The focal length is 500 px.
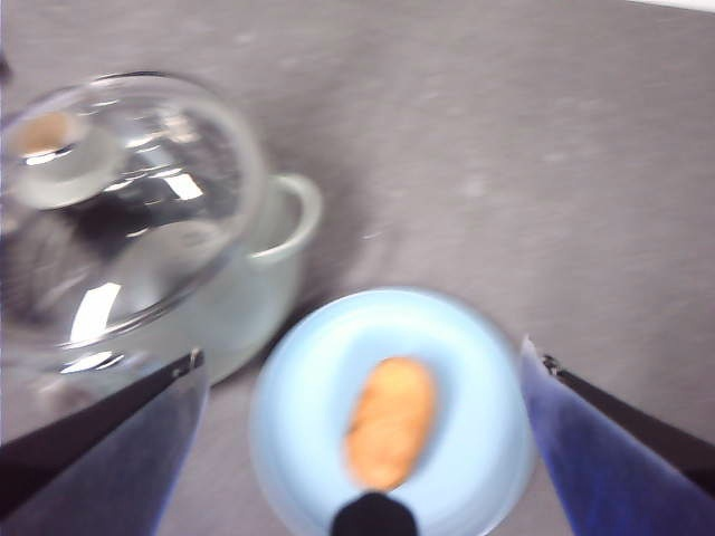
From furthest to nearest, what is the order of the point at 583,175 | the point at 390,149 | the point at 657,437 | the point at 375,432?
the point at 390,149
the point at 583,175
the point at 375,432
the point at 657,437

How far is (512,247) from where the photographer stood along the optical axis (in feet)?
1.489

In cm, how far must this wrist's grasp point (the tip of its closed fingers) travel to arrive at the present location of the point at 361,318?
28.5

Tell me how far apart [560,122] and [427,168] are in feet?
0.483

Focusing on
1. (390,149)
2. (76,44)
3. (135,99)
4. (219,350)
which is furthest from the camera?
(76,44)

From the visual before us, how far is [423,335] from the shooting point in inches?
16.17

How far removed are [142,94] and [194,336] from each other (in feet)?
0.680

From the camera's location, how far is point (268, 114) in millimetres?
571

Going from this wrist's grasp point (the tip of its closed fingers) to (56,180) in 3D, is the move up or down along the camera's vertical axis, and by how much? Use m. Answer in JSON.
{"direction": "up", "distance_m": 0.083}

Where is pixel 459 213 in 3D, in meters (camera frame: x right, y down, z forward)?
(0.089, -0.050, 0.478)

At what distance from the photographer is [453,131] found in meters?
0.531

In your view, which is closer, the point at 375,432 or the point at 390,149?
the point at 375,432

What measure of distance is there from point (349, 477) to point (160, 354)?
154mm

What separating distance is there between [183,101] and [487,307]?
0.298 m

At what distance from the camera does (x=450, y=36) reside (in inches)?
24.01

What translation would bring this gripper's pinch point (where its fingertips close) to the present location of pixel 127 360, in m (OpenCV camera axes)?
(-0.147, 0.032, 0.179)

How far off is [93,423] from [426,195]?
444 mm

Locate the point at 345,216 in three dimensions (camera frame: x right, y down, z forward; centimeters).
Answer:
(-2.0, -4.9, 49.0)

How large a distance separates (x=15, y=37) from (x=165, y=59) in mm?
249

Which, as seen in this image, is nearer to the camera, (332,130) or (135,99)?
(135,99)

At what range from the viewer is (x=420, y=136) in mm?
532

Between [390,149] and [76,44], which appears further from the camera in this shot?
[76,44]

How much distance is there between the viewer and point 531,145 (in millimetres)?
511

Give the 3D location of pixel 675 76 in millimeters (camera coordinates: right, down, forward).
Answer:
(329, -203, 538)

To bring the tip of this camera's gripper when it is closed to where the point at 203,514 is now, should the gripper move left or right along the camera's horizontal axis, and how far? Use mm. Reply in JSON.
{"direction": "left", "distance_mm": 17}

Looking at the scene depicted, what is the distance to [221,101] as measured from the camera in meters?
0.383

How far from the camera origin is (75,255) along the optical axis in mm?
434
